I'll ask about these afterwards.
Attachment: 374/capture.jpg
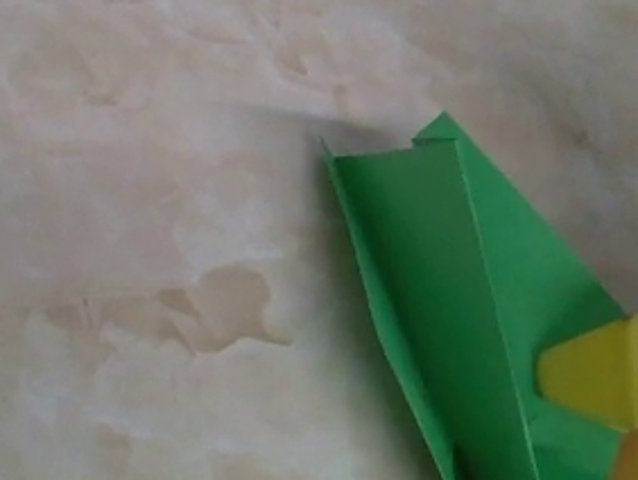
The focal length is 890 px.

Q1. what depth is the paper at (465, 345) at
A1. The camera is 274 mm from the paper at (465, 345).

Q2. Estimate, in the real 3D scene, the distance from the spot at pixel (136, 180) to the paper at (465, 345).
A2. That's roughly 110 mm.

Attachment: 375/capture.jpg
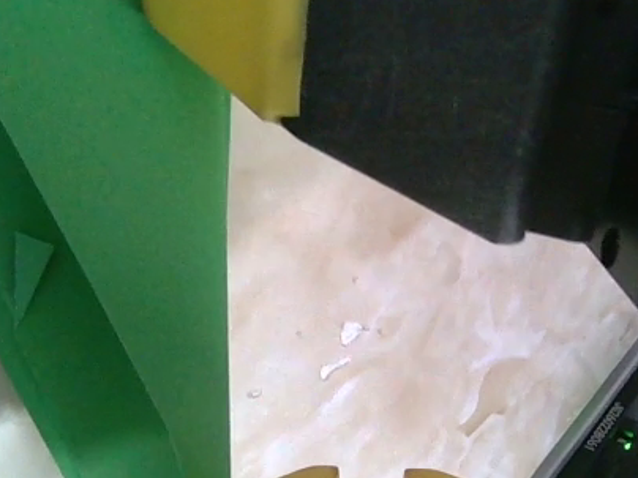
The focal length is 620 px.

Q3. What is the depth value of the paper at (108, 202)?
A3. Depth: 103 mm.

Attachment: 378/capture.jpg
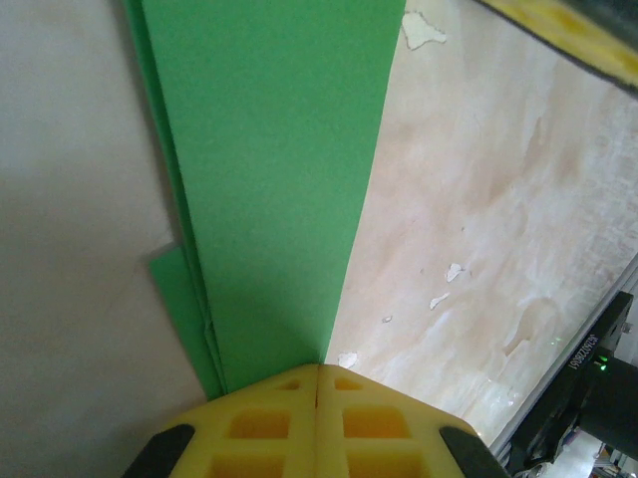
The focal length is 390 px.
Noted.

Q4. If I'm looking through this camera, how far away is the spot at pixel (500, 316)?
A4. Its depth is about 164 mm.

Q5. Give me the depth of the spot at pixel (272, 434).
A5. The depth is 73 mm.

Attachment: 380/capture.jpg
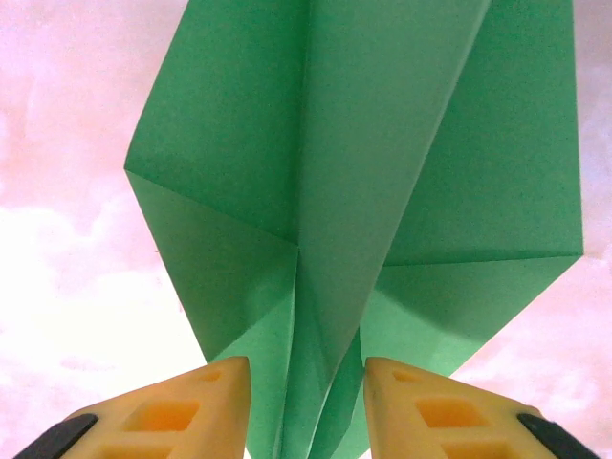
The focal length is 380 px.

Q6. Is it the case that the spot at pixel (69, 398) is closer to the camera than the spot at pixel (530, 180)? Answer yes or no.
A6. No

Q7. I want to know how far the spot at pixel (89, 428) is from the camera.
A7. Somewhere near 60 mm.

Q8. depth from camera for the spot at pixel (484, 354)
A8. 124 mm from the camera.

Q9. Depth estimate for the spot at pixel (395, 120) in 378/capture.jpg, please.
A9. It's 85 mm away.

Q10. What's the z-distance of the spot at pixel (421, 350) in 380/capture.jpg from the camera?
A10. Maybe 103 mm.

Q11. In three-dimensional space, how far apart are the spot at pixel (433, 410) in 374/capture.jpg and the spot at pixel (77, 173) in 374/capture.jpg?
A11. I'd say 133 mm.

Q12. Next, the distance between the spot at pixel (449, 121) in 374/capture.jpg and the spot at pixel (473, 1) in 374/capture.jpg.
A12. The distance is about 119 mm.

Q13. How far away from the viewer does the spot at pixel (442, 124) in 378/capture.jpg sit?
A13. About 96 mm.

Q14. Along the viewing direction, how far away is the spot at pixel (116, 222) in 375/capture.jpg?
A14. Depth: 104 mm.

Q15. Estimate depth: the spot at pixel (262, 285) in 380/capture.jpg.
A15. Roughly 91 mm from the viewpoint.

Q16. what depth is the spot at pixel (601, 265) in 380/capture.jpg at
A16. It's about 116 mm away.

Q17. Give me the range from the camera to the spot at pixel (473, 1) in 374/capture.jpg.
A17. 428 mm or so.

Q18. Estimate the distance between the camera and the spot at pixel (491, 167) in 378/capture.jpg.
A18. Roughly 119 mm.

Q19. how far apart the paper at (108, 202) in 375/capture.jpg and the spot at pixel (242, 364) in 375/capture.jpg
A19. Somewhere around 51 mm.

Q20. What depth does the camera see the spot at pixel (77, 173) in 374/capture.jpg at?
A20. 265 mm or so.

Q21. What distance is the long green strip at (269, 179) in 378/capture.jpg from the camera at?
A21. The camera is 65 mm from the long green strip at (269, 179) in 378/capture.jpg.

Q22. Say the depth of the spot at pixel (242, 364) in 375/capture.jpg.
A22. About 137 mm from the camera.

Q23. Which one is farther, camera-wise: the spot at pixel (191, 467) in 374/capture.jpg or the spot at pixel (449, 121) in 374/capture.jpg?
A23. My answer is the spot at pixel (449, 121) in 374/capture.jpg.

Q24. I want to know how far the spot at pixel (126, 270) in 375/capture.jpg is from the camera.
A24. I'd estimate 106 mm.

